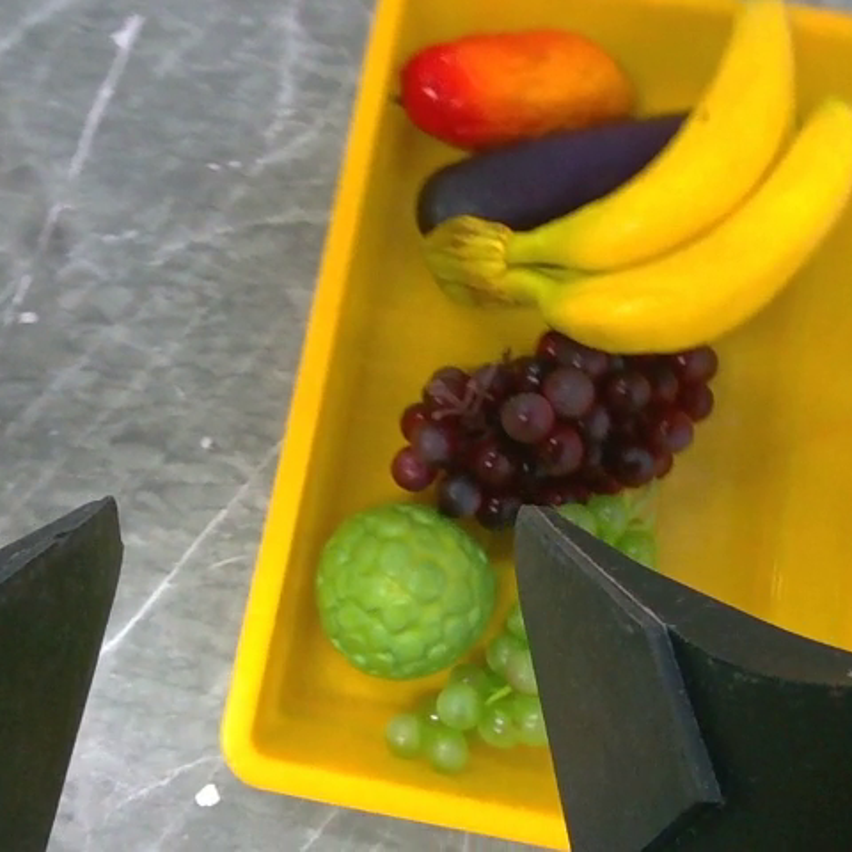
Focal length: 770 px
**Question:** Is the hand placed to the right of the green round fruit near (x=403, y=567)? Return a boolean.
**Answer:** False

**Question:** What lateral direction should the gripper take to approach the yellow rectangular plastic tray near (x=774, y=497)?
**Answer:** Right

